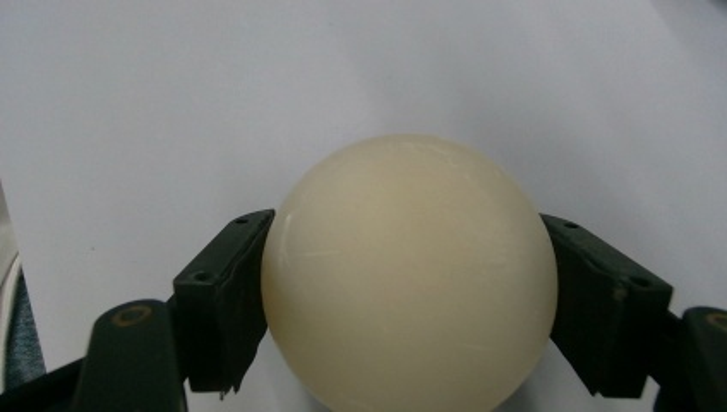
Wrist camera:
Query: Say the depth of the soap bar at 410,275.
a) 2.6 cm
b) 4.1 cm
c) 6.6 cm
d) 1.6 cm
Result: c
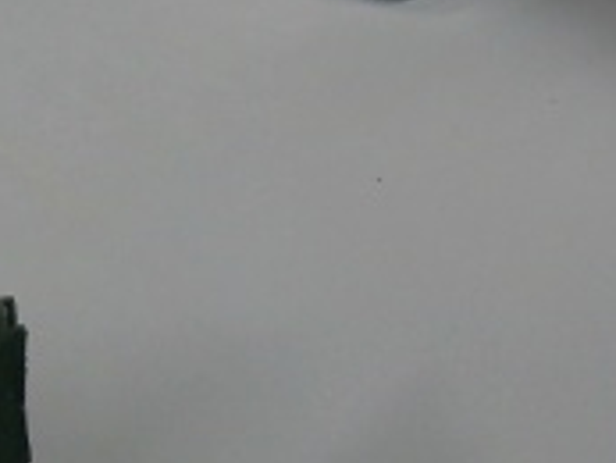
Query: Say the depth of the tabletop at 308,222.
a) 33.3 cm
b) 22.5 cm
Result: b
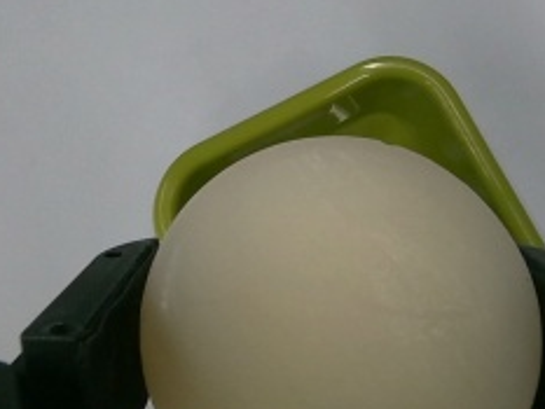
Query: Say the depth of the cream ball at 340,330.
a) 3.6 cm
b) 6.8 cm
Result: b
